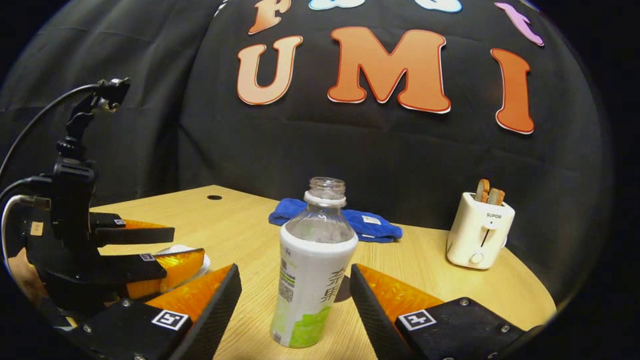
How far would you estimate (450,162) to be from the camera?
480 mm

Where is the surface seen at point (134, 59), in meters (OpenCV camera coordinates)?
(-0.847, -0.654, 0.549)

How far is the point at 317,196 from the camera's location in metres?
0.13

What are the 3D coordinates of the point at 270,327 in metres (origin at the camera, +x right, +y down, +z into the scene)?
(-0.046, 0.177, 0.171)

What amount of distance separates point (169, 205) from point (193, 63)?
0.83 m

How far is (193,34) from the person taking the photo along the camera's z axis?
2.299 feet

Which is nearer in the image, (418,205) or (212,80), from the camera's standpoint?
(418,205)

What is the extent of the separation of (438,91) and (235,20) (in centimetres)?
90.3

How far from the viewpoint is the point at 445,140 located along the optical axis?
0.47m

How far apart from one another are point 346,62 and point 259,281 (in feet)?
2.02

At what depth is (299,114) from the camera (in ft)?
1.97

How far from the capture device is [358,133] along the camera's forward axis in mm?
550

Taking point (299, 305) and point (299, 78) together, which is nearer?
point (299, 305)

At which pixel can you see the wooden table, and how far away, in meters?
(432, 264), 0.366 meters

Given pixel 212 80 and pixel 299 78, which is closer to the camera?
pixel 299 78

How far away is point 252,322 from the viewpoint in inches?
7.45

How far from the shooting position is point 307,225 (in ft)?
0.43

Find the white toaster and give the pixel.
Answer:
(478,231)

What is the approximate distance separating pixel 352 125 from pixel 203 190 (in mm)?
556
